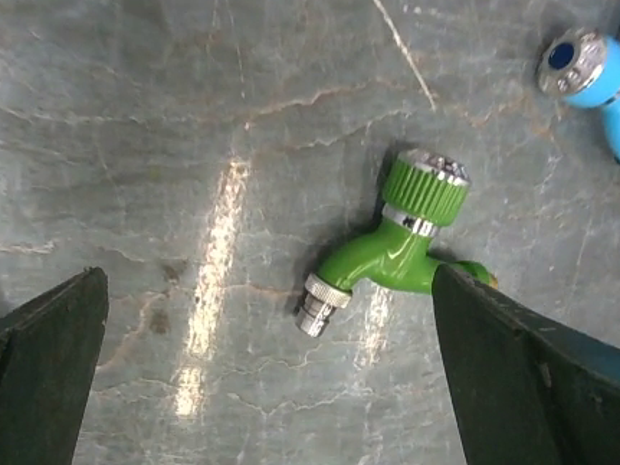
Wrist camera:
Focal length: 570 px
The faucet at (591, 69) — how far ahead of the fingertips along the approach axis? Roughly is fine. Looks like 6 inches.
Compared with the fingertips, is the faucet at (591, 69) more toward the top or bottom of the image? The faucet at (591, 69) is closer to the top edge than the fingertips.
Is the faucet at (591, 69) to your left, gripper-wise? no
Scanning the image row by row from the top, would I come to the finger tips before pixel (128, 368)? Yes.
